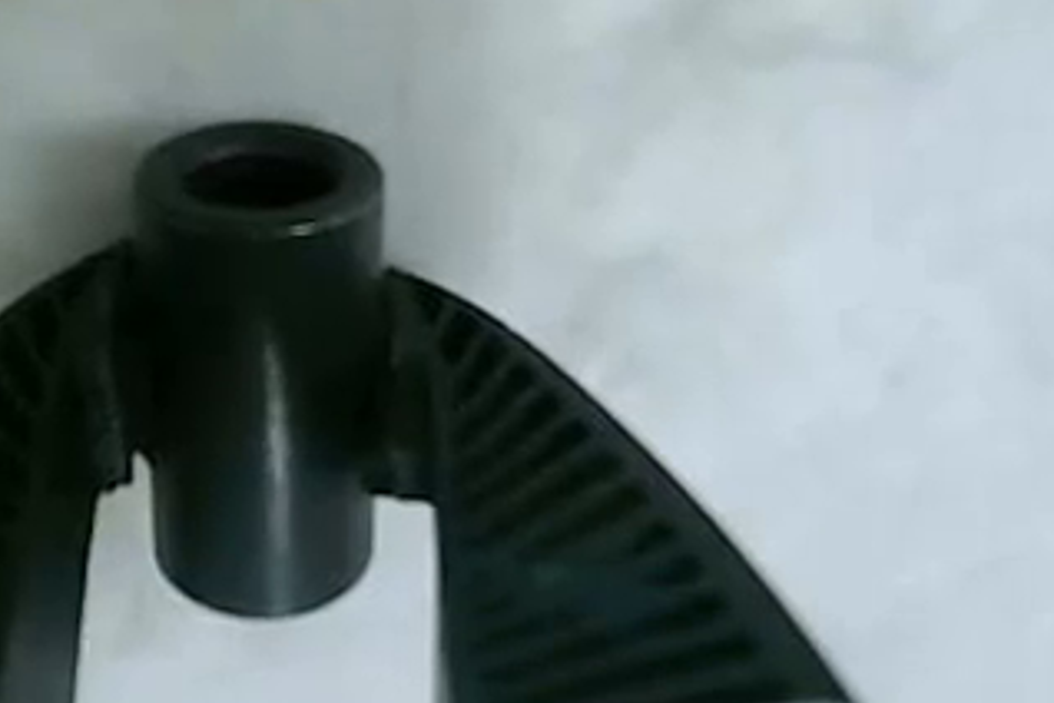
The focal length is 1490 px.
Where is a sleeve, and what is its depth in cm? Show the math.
Pixel: (260, 336)
Opposite edges: (250, 121), (250, 618)
Apparent size = 618 - 121 = 497 px
Physical size ~ 4.4 cm
Depth = focal length * physical size / apparent size = 1490 * 4.4 / 497 = 13.2 cm
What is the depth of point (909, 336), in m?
0.138
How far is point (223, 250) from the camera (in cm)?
11.8
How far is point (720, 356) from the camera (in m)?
0.139
